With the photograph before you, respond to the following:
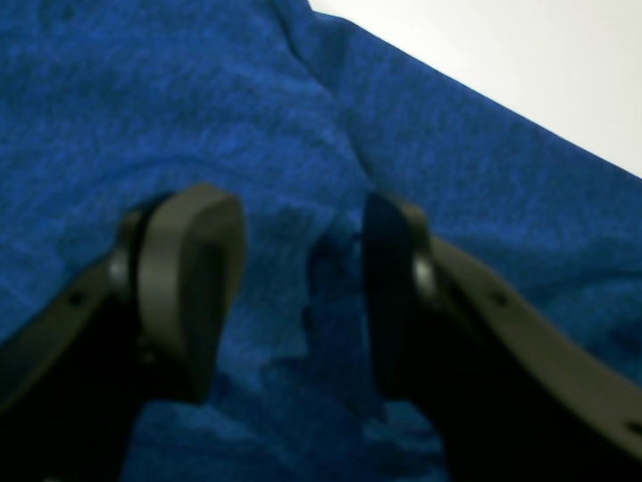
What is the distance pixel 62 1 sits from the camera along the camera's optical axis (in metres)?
0.134

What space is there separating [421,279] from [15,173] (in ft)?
0.370

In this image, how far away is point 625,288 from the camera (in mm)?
155

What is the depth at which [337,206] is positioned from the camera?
140 millimetres

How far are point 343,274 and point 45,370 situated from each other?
0.092 meters

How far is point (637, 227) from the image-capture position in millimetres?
155

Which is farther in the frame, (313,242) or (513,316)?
(313,242)

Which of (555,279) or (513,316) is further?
(555,279)

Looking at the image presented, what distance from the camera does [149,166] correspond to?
0.135 m

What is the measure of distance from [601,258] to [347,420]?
3.71 inches

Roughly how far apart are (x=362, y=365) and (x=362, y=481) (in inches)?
1.60

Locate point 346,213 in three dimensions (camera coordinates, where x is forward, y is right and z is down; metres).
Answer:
(0.141, 0.007, -0.008)

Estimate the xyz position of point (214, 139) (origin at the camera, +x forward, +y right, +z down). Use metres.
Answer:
(0.134, -0.029, -0.028)

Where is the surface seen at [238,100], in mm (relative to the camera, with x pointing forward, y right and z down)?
(130, -22, -37)

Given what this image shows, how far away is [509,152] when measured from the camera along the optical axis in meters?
0.155

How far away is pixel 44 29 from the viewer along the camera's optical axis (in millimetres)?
129

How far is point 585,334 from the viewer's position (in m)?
0.154

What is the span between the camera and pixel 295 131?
0.134 m

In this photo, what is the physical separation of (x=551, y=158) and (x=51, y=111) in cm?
14.6

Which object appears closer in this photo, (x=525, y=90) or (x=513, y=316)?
(x=513, y=316)

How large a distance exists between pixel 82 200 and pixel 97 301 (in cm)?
6.4
